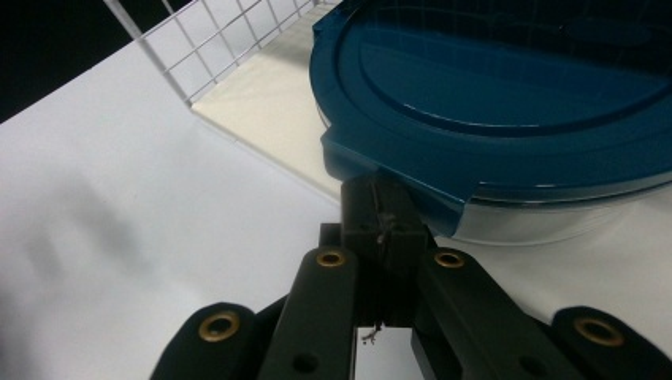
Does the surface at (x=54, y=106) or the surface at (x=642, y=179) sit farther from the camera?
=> Given the surface at (x=54, y=106) and the surface at (x=642, y=179), the farther one from the lens is the surface at (x=54, y=106).
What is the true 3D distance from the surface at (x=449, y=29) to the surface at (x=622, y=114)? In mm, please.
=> The distance separating the surface at (x=449, y=29) and the surface at (x=622, y=114) is roughly 86 mm.
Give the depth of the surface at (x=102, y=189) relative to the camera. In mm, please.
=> In camera coordinates, the surface at (x=102, y=189) has a depth of 260 mm.
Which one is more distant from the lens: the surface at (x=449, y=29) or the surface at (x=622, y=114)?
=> Of the surface at (x=449, y=29) and the surface at (x=622, y=114), the one with the larger depth is the surface at (x=449, y=29).
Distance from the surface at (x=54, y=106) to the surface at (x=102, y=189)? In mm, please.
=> The 3D distance between the surface at (x=102, y=189) and the surface at (x=54, y=106) comes to 172 mm.
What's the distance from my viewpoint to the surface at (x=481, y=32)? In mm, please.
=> The distance from the camera to the surface at (x=481, y=32) comes out to 142 mm.
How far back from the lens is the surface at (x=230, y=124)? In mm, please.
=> In this image, the depth of the surface at (x=230, y=124) is roughly 247 mm.
